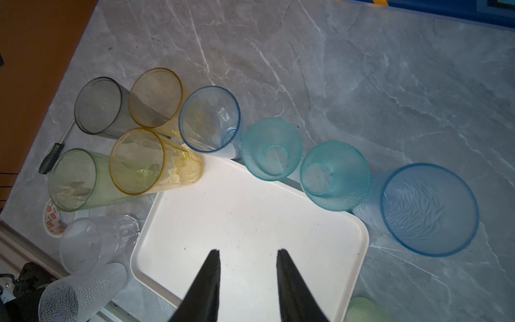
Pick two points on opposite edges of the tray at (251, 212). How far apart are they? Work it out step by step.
True span ~ 38.6 cm
Edge pixels: (150, 210), (350, 297)
Span in the image = sqrt((350 - 150)**2 + (297 - 210)**2) = 218 px
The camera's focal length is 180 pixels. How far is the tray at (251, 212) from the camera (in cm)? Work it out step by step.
Depth = focal length * true span / span in the image = 180 * 38.6 / 218 = 31.9 cm
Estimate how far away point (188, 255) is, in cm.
34.8
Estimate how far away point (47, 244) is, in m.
0.41
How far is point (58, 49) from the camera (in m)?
0.49
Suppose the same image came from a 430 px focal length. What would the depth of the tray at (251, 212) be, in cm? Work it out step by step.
Depth = focal length * true span / span in the image = 430 * 38.6 / 218 = 76.1 cm
